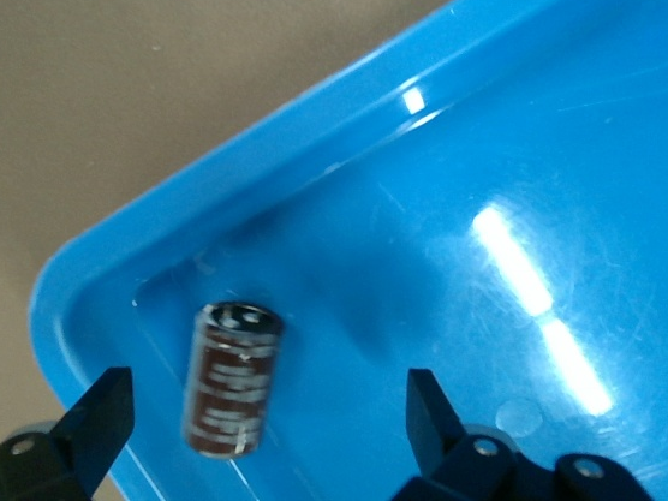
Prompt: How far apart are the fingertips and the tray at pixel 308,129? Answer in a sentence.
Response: The tray at pixel 308,129 is located 9.4 cm from the end effector's fingertips.

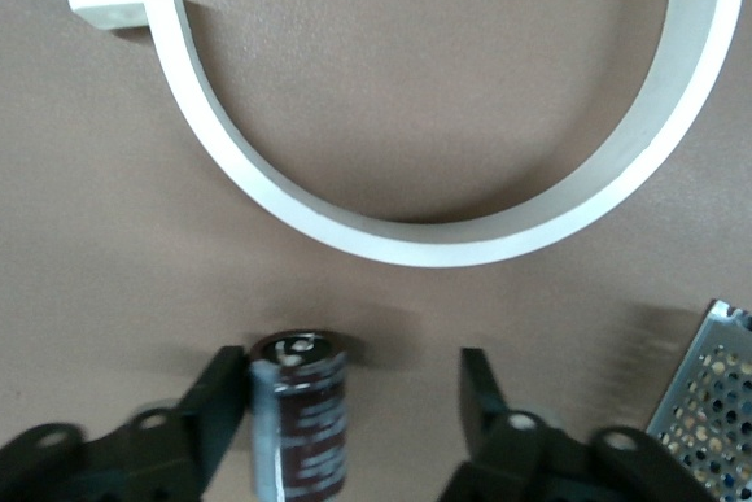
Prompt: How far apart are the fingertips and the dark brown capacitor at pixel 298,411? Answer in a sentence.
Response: The dark brown capacitor at pixel 298,411 is located 2.9 cm from the end effector's fingertips.

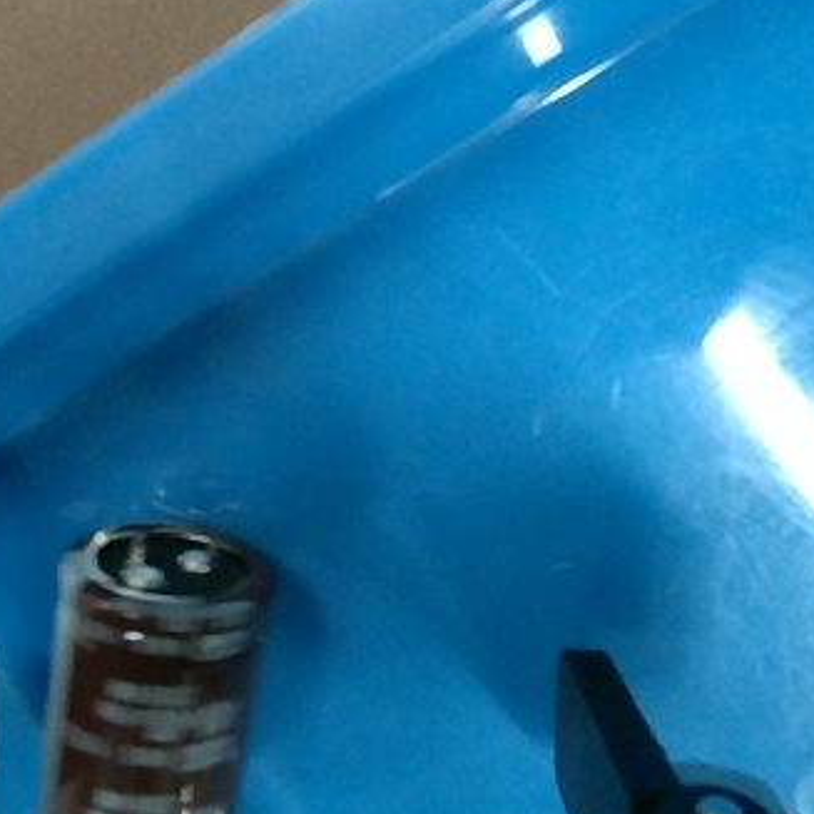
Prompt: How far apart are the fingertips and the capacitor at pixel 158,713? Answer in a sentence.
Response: The capacitor at pixel 158,713 is located 4.5 cm from the end effector's fingertips.

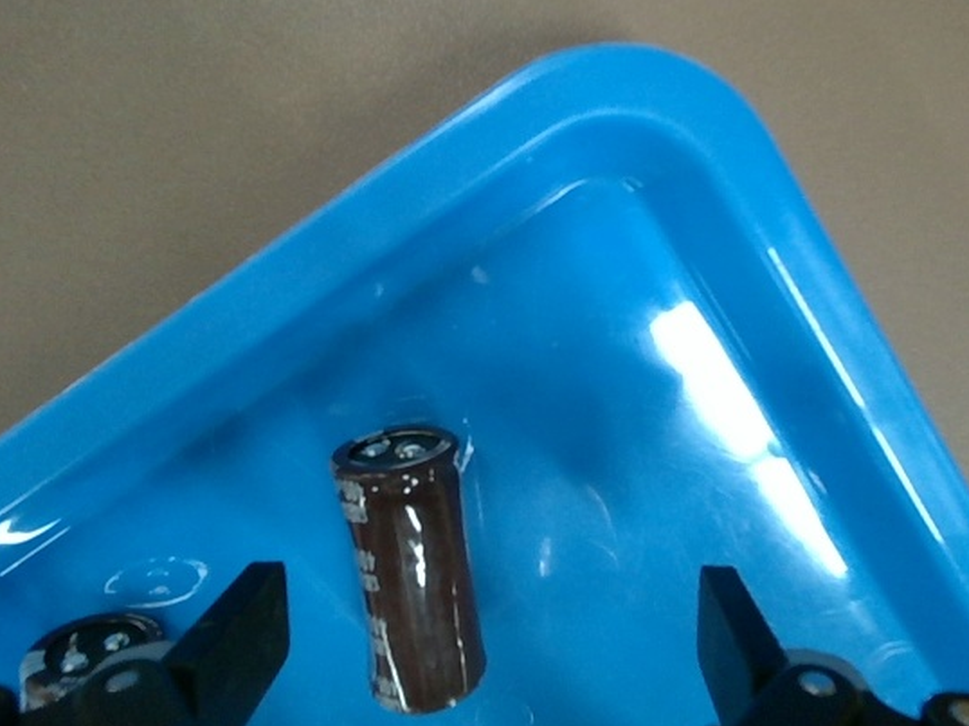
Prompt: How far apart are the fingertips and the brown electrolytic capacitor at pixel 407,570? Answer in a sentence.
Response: The brown electrolytic capacitor at pixel 407,570 is located 2.4 cm from the end effector's fingertips.

